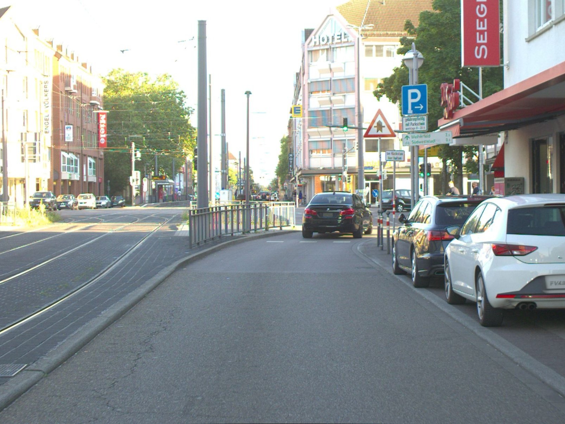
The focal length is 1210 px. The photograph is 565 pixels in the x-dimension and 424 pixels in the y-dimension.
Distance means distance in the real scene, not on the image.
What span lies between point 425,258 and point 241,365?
8.40 m

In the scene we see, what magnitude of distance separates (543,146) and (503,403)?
2265 cm

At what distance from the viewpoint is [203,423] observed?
7.96m

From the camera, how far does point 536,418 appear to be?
27.2 ft

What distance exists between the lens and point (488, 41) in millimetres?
33187

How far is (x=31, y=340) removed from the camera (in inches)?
470

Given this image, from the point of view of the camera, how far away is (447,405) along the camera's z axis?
346 inches

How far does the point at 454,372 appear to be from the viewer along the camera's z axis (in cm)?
1026

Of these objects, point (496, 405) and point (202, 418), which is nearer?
point (202, 418)

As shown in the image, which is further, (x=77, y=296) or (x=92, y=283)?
(x=92, y=283)

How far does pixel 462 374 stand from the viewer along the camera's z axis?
10.2 m

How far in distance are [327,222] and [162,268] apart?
15.6 meters

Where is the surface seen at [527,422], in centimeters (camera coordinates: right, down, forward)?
(164, 140, 809)

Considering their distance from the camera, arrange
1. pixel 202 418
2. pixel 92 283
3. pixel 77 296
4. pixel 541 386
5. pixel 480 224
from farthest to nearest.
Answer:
pixel 92 283, pixel 77 296, pixel 480 224, pixel 541 386, pixel 202 418

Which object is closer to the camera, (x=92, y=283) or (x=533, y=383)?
(x=533, y=383)

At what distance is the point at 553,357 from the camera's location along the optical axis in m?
11.0

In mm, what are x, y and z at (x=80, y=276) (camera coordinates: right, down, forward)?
(-3427, 1077, 20509)

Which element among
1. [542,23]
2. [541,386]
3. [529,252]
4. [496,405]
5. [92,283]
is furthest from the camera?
[542,23]

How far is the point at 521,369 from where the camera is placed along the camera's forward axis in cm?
1049

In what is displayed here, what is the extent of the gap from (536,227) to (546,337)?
1.21 m

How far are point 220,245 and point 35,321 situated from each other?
1694cm

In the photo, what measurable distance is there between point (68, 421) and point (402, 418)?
2244mm

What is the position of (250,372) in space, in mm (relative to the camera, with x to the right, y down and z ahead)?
(-269, 1343, 10198)
